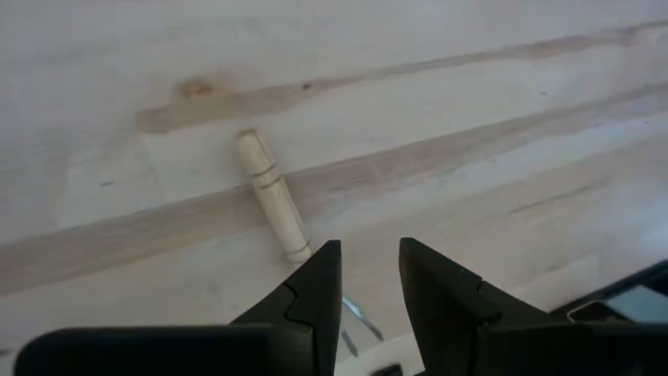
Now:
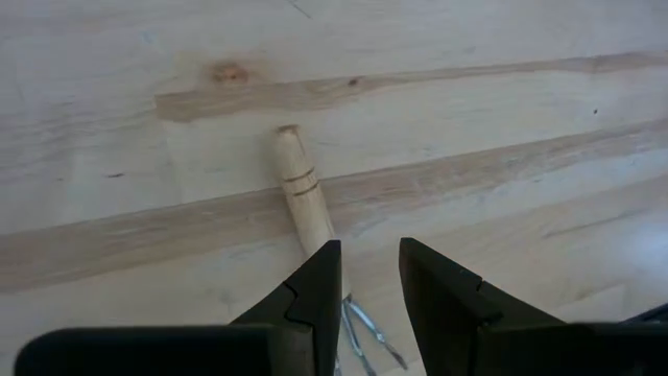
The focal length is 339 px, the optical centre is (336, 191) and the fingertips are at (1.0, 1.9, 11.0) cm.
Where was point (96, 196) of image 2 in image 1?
[89, 203]
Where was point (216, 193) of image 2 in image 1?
[194, 193]
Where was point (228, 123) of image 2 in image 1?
[198, 131]
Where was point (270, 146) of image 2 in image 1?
[235, 148]
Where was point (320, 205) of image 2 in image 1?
[285, 196]
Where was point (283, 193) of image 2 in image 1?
[252, 188]
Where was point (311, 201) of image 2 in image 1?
[275, 193]
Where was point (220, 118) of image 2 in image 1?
[192, 127]
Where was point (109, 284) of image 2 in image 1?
[106, 280]
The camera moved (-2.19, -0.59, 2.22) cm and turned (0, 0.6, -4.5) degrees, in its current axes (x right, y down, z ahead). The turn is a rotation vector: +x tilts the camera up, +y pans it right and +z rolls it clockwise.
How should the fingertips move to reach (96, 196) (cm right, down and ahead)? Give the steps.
Same point in image 1: (89, 203)
Lens distortion: small
Corrected for the turn = (89, 203) rotated by (0, -0.6, 4.5) degrees = (83, 183)
Parallax in x = 83 - 96 = -13 px
Pixels from centre = 83 - 336 = -253 px
Depth = (focal length * move right - pixels from centre * move ahead) / parallax = (339 * (-2.19) - (-253) * 2.22) / (-13) = (-742.41 - (-561.66)) / (-13) = -180.75 / (-13) = 13.9 cm
Right of the camera = (x - centre x) * depth / focal length = (96 - 336) * 13.9 / 339 = -9.8 cm
Down from the camera = (y - centre y) * depth / focal length = (196 - 191) * 13.9 / 339 = 0.2 cm
Offset = (right, down, depth) - fingertips = (-9.8, 0.2, 13.9) - (1.0, 1.9, 11.0) = (-10.8, -1.7, 2.9) cm
Is that point where the fingertips would close? no
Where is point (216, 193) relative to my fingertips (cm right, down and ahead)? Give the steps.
Same point in image 1: (194, 193)
Lens distortion: small
Corrected for the turn = (194, 193) rotated by (0, -0.6, 4.5) degrees = (190, 182)
Parallax in x = 190 - 216 = -26 px
Pixels from centre = 190 - 336 = -146 px
Depth = (focal length * move right - pixels from centre * move ahead) / parallax = (339 * (-2.19) - (-146) * 2.22) / (-26) = (-742.41 - (-324.12)) / (-26) = -418.29 / (-26) = 16.1 cm
Right of the camera = (x - centre x) * depth / focal length = (216 - 336) * 16.1 / 339 = -5.7 cm
Down from the camera = (y - centre y) * depth / focal length = (193 - 191) * 16.1 / 339 = 0.1 cm
Offset = (right, down, depth) - fingertips = (-5.7, 0.1, 16.1) - (1.0, 1.9, 11.0) = (-6.7, -1.8, 5.1) cm
Is that point where the fingertips would close? no
